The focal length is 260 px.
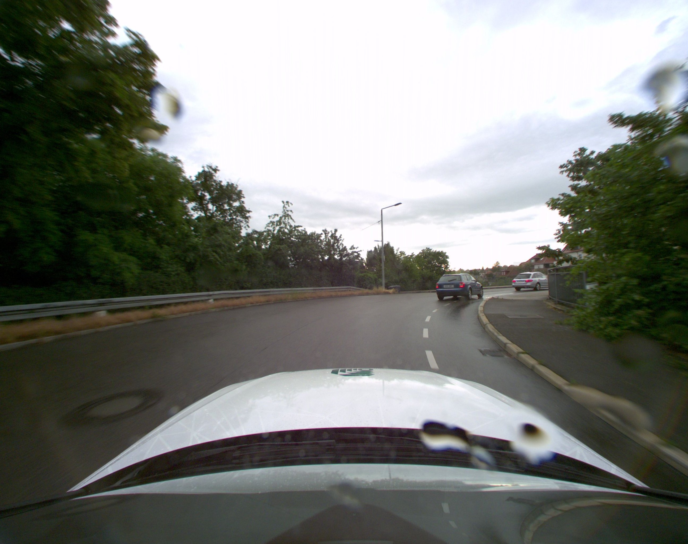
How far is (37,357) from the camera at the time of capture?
4617 millimetres

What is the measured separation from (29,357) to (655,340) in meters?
11.0

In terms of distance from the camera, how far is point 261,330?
678 cm

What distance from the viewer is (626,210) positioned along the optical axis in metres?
4.91

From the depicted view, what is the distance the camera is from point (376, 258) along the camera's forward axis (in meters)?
30.3

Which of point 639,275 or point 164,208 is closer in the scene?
point 639,275

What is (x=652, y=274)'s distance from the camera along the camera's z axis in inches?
201

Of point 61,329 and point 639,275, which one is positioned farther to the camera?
point 61,329

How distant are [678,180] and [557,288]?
5.10 m

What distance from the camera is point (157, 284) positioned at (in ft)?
37.7

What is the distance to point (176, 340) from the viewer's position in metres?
5.83

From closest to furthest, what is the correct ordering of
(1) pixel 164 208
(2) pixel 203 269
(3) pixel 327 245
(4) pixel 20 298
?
(4) pixel 20 298
(1) pixel 164 208
(2) pixel 203 269
(3) pixel 327 245

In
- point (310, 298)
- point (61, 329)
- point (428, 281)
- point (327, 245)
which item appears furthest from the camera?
point (428, 281)

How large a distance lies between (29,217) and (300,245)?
14277mm

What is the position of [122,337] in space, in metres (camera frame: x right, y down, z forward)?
(-5.35, 1.55, 6.09)

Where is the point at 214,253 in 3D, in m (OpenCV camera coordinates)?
(-7.05, -0.86, 13.50)

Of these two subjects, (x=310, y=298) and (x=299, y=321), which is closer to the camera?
(x=299, y=321)

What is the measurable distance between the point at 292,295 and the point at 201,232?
23.3 feet

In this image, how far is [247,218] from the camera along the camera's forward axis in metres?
19.8

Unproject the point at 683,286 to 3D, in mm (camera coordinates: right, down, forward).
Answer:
(6217, 292, 4782)

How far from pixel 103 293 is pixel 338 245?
17.1 m

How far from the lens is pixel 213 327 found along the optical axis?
727cm

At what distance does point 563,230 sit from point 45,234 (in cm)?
1659
